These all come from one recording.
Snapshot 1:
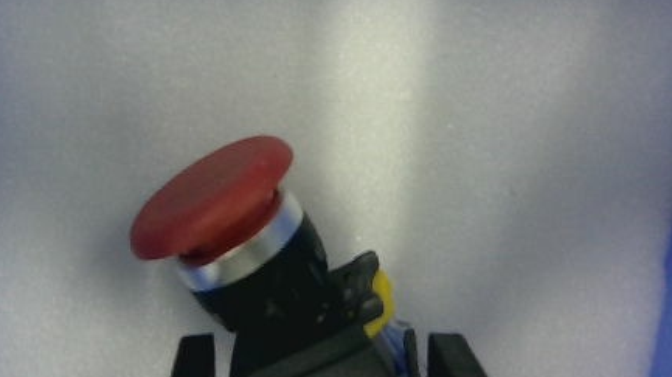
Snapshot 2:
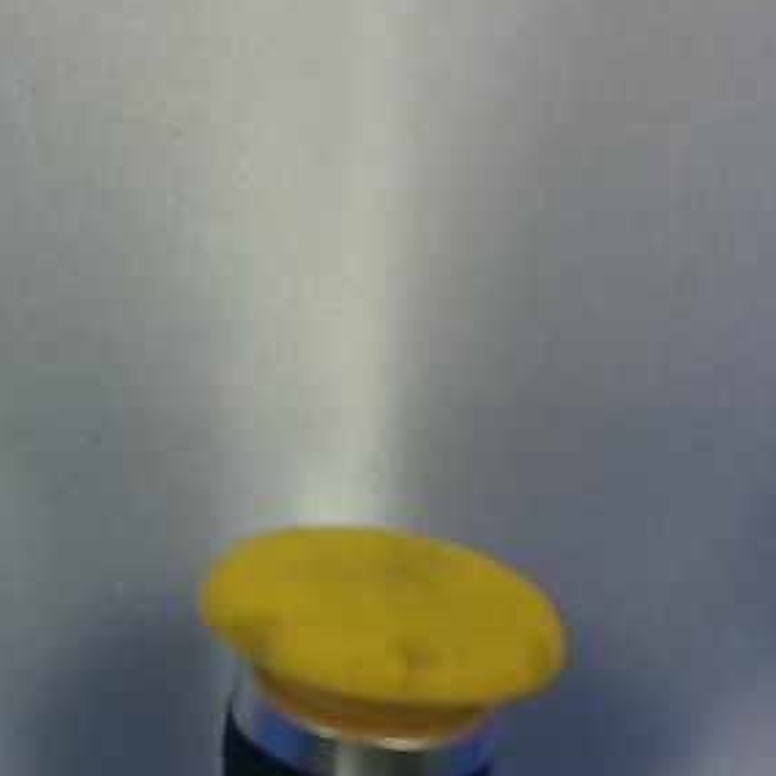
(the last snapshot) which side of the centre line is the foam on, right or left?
left

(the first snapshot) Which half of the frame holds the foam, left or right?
right

